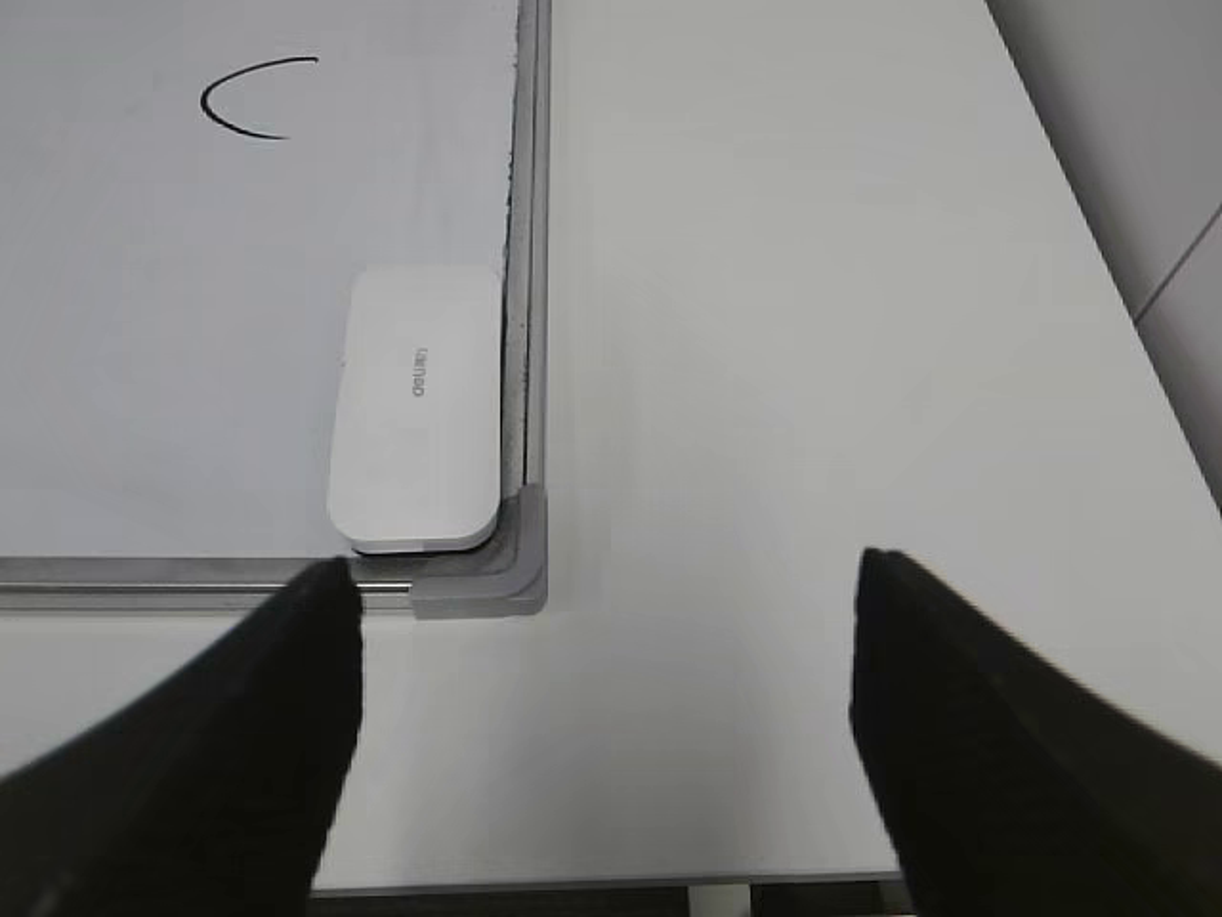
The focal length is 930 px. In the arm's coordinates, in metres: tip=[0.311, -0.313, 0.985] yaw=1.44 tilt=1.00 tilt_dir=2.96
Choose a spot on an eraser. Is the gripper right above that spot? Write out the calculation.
Eraser: at (415, 407)
Going straight down, the gripper lands at: (554, 860)
Offset right in the image ≈ -0.054 m
Offset up in the image ≈ 0.150 m
Image right, in the arm's axes = (cos(yaw), sin(yaw)) = (cos(1.44), sin(1.44)) = (0.130, 0.991)
Image up, in the arm's axes = (-sin(yaw), cos(yaw)) = (-0.991, 0.130)
Move = offset right × image right + offset up × image up = -0.054 × (0.130, 0.991) + 0.150 × (-0.991, 0.130) = (-0.156, -0.034) m
New position = tip + move = (0.311, -0.313) + (-0.156, -0.034) = (0.155, -0.347) m
Length of the move = √((-0.156)² + (-0.034)²) = 0.160 m
Lined up (within 0.02 m)? 0.160 ≥ 0.02, so no
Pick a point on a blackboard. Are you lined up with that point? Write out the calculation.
Blackboard: at (230, 287)
Going straight down, the gripper lands at: (554, 860)
Offset right in the image ≈ -0.145 m
Offset up in the image ≈ 0.233 m
Image right, in the arm's axes = (cos(yaw), sin(yaw)) = (cos(1.44), sin(1.44)) = (0.130, 0.991)
Image up, in the arm's axes = (-sin(yaw), cos(yaw)) = (-0.991, 0.130)
Move = offset right × image right + offset up × image up = -0.145 × (0.130, 0.991) + 0.233 × (-0.991, 0.130) = (-0.250, -0.113) m
New position = tip + move = (0.311, -0.313) + (-0.250, -0.113) = (0.061, -0.426) m
Length of the move = √((-0.250)² + (-0.113)²) = 0.274 m
Lined up (within 0.02 m)? 0.274 ≥ 0.02, so no
